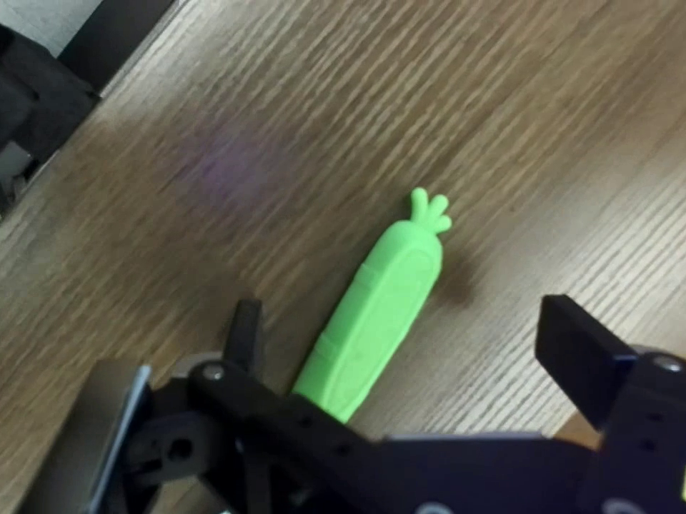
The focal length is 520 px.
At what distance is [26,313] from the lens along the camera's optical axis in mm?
144

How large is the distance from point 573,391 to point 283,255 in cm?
9.0

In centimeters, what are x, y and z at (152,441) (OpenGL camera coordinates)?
(-3.9, -3.8, -10.6)

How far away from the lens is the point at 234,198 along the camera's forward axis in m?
0.15

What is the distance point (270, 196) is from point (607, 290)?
12.5cm

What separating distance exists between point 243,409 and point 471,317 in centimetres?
10.6

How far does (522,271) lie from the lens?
0.596 ft

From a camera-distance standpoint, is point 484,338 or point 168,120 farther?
point 484,338

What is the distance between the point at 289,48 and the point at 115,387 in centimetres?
10.0

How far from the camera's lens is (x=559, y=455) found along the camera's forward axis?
93 mm

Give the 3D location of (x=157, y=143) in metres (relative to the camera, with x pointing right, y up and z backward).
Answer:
(-0.051, 0.032, -0.143)

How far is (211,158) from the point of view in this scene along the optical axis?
0.483ft

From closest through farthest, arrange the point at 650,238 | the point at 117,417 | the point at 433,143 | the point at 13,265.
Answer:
the point at 117,417 → the point at 13,265 → the point at 433,143 → the point at 650,238

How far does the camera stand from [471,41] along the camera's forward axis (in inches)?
6.22

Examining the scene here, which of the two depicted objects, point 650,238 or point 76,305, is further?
point 650,238

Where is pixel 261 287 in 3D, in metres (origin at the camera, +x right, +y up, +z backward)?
(-0.025, -0.009, -0.160)

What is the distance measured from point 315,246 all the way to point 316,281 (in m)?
0.01

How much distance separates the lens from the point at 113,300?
0.490 ft

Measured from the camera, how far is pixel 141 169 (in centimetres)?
14.3

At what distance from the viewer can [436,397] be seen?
18.5 cm

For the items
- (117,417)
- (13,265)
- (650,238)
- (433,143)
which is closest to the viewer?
(117,417)

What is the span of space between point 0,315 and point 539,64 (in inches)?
6.91

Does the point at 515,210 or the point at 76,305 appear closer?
the point at 76,305
